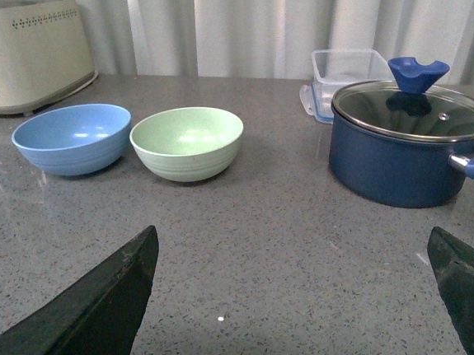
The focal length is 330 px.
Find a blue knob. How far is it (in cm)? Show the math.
Position in the image: (414, 78)
Edge pixels: (419, 63), (419, 93)
Size in the image = 93 - 63 = 30 px
True size ≈ 3.3 cm
Distance = focal length × true size / size in the image = 330 × 3.3 / 30 = 36.3 cm
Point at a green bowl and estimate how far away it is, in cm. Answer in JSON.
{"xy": [183, 144], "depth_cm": 44.9}
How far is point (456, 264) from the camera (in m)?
0.087
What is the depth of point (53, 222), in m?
0.335
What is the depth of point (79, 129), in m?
0.462
